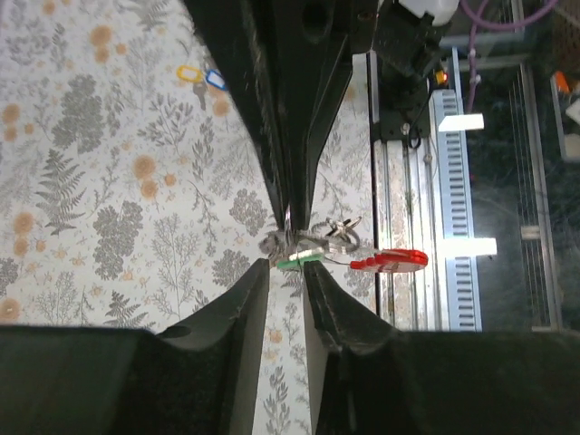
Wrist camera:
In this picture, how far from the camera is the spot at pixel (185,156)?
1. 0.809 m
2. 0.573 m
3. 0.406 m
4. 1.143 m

2

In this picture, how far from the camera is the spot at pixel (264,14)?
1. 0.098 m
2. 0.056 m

1

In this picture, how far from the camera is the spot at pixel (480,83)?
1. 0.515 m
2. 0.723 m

1

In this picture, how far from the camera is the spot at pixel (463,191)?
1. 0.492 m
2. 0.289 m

1

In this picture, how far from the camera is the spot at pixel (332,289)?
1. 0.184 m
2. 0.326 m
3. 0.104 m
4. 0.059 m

3

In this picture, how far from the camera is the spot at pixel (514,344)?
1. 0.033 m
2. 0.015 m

1

